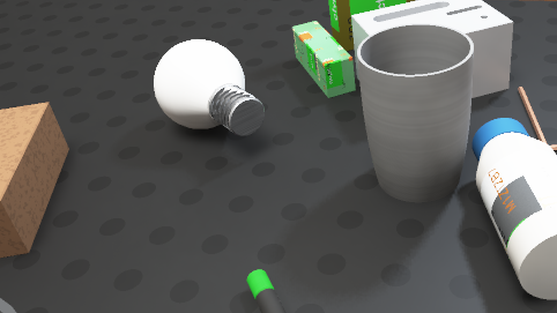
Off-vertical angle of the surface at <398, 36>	0 degrees
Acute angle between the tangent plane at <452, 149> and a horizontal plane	85 degrees
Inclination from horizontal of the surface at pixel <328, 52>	0 degrees
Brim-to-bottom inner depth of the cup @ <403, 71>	7.9 centimetres
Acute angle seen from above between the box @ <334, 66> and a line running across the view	73 degrees
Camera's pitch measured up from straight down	55 degrees
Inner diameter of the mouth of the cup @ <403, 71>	5.4 centimetres
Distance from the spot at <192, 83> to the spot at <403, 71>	13.1 centimetres
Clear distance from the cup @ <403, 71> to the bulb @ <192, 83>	6.9 centimetres
